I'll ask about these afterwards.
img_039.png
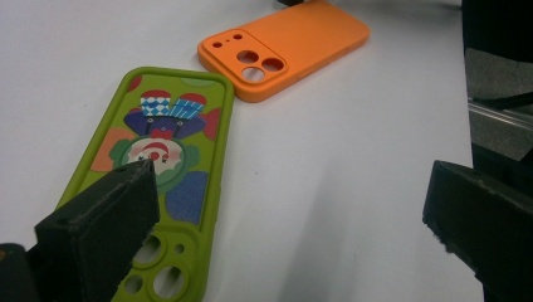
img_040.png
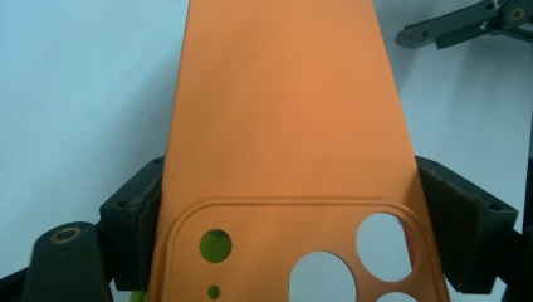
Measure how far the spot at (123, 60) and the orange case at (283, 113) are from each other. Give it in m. 0.154 m.
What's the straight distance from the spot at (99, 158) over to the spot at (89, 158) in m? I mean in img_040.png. 0.005 m.
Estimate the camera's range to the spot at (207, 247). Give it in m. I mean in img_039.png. 0.126 m.
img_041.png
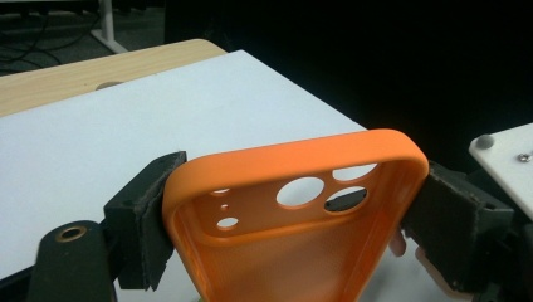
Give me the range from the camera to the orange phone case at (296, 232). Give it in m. 0.090 m.
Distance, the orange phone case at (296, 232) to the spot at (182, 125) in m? 0.271 m.
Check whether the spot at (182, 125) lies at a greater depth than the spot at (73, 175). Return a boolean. True
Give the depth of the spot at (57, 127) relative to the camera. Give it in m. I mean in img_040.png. 0.161 m.
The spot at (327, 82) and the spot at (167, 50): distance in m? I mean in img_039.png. 0.135 m.
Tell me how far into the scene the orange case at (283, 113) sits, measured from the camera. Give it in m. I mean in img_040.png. 0.078 m.
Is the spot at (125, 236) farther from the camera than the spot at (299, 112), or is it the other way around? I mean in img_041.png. The spot at (299, 112).
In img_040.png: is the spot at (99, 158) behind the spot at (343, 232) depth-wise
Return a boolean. True
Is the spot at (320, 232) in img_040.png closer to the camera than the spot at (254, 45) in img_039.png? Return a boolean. True
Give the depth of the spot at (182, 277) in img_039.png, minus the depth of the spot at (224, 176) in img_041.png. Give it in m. 0.053 m.
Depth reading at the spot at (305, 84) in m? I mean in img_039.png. 0.217 m.
